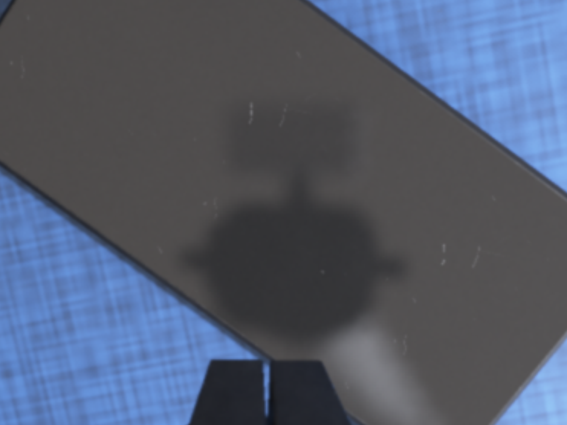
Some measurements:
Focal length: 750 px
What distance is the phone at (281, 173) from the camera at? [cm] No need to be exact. 18 cm
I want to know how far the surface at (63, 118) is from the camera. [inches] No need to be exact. 7 in
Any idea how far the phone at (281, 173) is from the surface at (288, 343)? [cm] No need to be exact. 4 cm
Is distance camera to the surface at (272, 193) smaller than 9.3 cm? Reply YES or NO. NO
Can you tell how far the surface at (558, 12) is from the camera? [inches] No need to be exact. 7 in
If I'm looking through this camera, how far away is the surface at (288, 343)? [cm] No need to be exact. 19 cm
